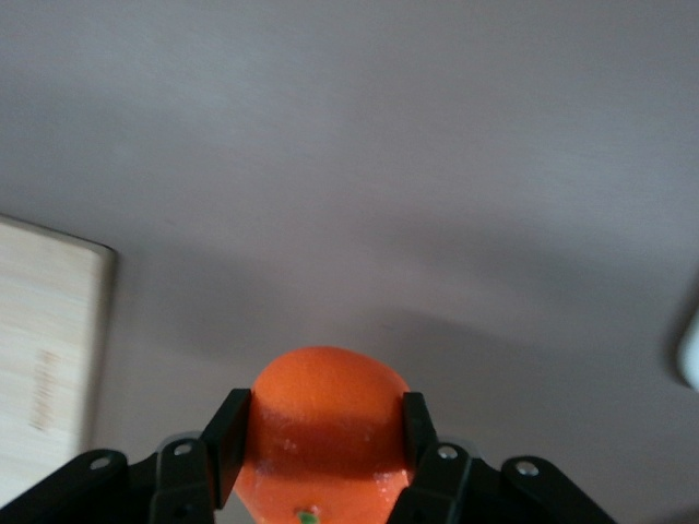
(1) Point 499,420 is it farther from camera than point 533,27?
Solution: Yep.
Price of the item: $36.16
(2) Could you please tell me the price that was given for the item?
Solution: The price given is $36.16.
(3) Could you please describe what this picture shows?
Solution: A black gripper is holding a round orange object over a plain grey surface, with part of a pale wooden item at the left and a bit of something white at the right edge.
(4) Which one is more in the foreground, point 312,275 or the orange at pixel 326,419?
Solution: orange at pixel 326,419
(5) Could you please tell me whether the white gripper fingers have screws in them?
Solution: Yes, but the fingers are black.
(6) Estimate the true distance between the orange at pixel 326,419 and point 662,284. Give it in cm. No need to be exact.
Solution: 27
